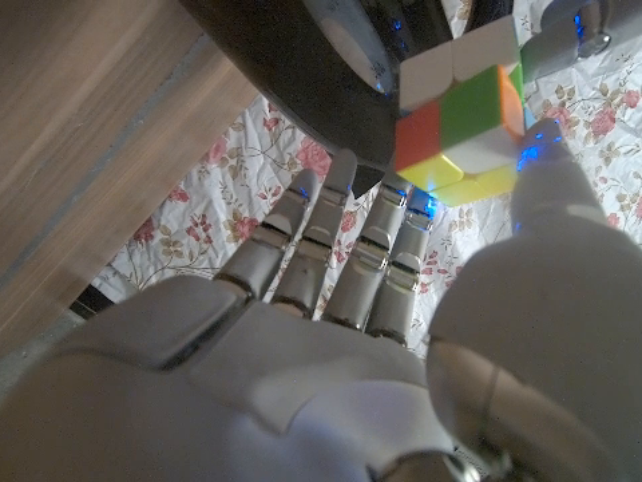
Operator: Measure the straight-line distance from the surface at 321,261 to the cube at 460,121.
Robot: About 0.076m.
Operator: I need to know which is nearer the camera, the surface at 141,95 or the cube at 460,121.
Robot: The cube at 460,121 sits closer.
Operator: What depth does the camera see the surface at 153,159 at?
Robot: About 0.431m from the camera.
Operator: camera to the surface at 413,268 distance pls
Robot: Roughly 0.123m from the viewpoint.
Operator: depth from camera for the surface at 10,46
Robot: 0.188m or so.
Operator: depth of the surface at 125,189
Robot: 0.438m from the camera.
Operator: Calculate the distance from the surface at 125,189 to the surface at 141,95.
Robot: Estimated: 0.170m.
